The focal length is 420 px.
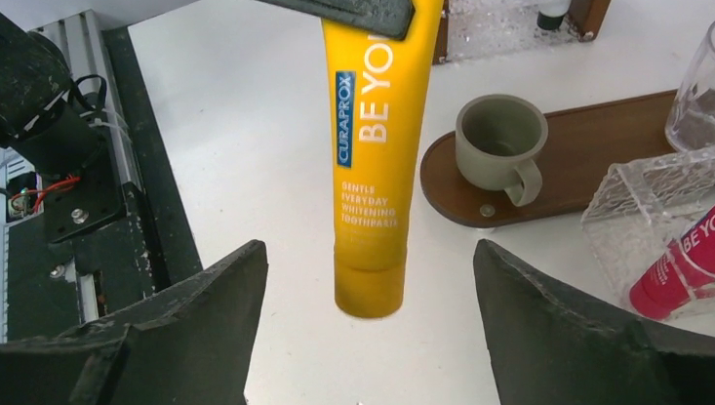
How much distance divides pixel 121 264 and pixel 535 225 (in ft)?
1.173

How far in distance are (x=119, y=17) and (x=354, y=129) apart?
0.681 metres

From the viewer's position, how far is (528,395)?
0.098m

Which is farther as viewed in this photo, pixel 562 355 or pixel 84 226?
pixel 84 226

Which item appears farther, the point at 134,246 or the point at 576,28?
the point at 576,28

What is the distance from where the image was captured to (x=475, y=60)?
0.466 metres

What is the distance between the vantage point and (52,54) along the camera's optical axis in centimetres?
36.6

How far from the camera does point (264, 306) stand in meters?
0.339

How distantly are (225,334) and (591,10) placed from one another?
0.490 m

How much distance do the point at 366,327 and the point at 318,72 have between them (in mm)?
303

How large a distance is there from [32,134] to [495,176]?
0.401 m

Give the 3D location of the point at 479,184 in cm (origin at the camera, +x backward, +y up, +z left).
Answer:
(-32.8, 1.4, -9.7)

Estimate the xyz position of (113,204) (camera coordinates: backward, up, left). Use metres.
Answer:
(-0.406, -0.002, 0.230)

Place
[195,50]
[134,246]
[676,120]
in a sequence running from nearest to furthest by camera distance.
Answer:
[676,120]
[134,246]
[195,50]

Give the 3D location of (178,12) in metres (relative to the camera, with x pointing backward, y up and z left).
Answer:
(-0.606, 0.271, 0.255)

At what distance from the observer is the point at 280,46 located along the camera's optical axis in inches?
20.78

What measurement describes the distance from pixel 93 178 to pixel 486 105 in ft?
1.251

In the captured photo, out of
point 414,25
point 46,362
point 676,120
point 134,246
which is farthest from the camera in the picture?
point 134,246

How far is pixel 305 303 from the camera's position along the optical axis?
33.6 centimetres

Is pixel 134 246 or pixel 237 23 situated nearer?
pixel 134 246

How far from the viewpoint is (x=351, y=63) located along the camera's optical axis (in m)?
0.134

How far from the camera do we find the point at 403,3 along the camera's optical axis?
12.8 cm

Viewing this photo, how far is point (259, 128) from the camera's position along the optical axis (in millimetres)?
452
